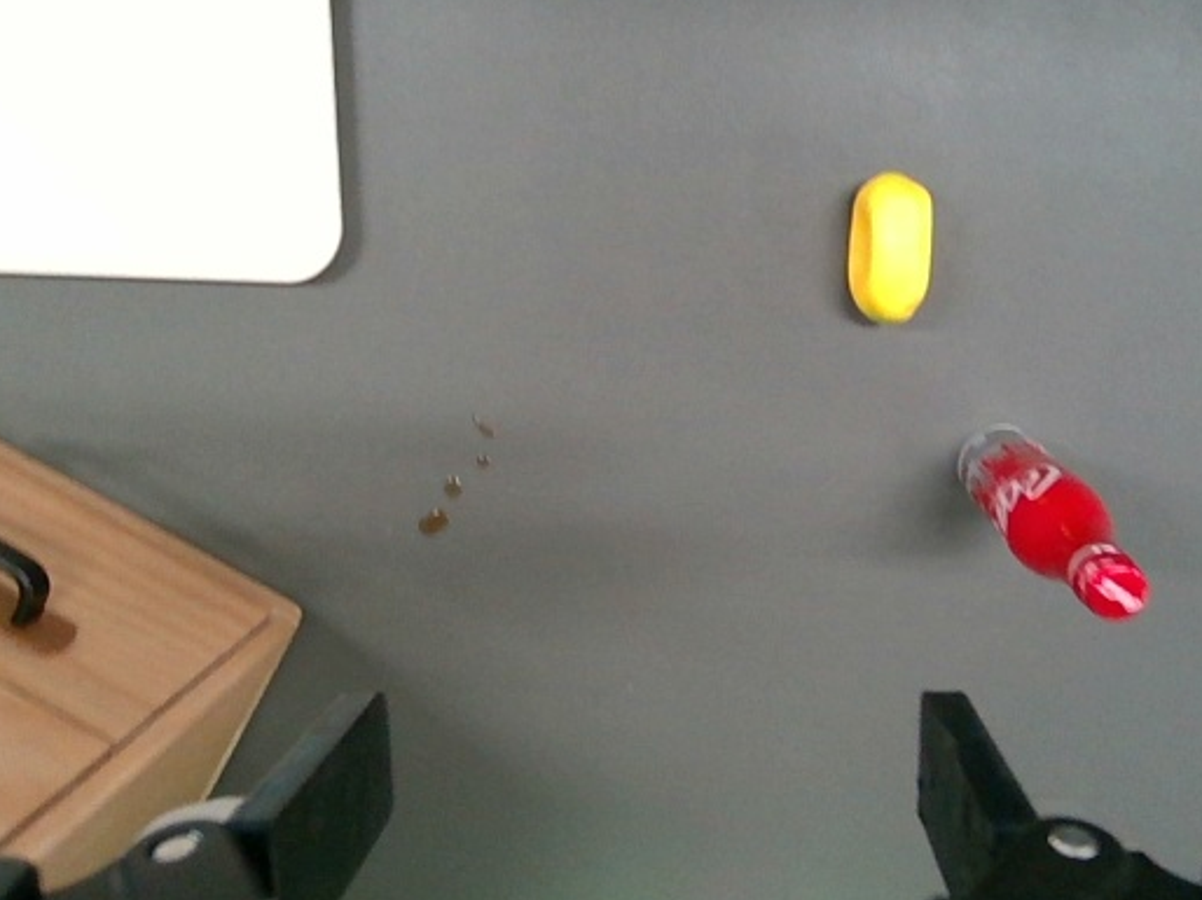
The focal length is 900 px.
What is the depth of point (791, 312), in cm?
54.1
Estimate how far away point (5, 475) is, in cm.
54.7
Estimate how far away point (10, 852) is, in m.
0.361
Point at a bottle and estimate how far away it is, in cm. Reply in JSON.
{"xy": [1051, 517], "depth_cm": 43.1}
